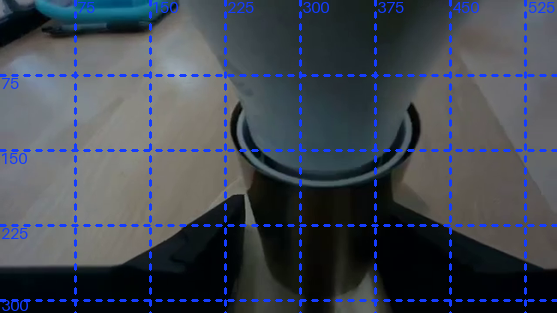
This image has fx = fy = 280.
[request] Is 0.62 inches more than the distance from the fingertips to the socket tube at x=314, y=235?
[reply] no
